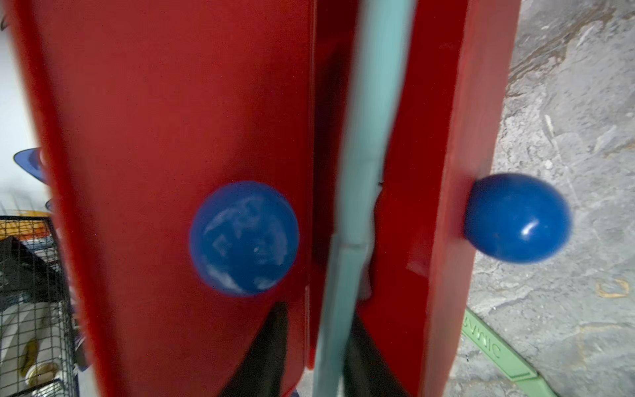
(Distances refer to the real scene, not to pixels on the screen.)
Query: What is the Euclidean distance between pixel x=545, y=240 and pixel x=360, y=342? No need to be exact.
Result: 7 centimetres
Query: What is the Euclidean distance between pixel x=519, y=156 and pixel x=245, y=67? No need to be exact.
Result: 19 centimetres
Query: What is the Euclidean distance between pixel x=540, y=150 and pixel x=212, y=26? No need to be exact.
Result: 20 centimetres
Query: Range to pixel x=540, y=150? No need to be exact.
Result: 15 centimetres
